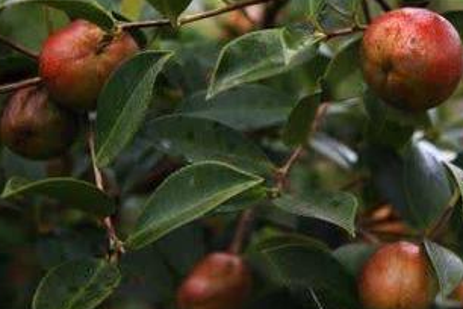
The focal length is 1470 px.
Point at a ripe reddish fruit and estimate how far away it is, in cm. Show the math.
Location: (412, 58)
Opposite edges: (368, 26), (454, 90)
Span in the image = sqrt((454 - 368)^2 + (90 - 26)^2) = 107 px
Real span: about 3.6 cm
Depth = focal length * real span / span in the image = 1470 * 3.6 / 107 = 49.5 cm
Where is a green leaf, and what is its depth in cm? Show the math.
Location: (188, 199)
Opposite edges: (126, 240), (242, 171)
Span in the image = sqrt((242 - 126)^2 + (240 - 171)^2) = 135 px
Real span: about 4.5 cm
Depth = focal length * real span / span in the image = 1470 * 4.5 / 135 = 49.0 cm
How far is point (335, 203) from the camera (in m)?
0.515
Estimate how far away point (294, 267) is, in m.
0.540
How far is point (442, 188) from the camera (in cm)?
58.3
